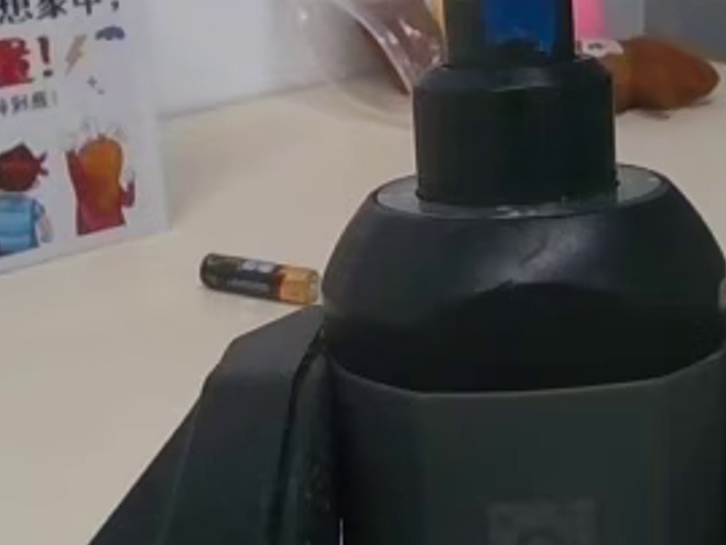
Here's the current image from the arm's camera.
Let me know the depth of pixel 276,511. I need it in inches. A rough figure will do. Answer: around 3 inches
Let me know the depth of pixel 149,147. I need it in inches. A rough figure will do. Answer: around 19 inches
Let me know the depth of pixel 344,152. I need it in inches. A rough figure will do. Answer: around 24 inches
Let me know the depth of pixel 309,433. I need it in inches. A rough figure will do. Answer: around 3 inches
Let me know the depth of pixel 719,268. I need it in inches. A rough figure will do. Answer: around 3 inches
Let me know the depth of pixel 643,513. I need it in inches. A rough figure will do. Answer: around 3 inches
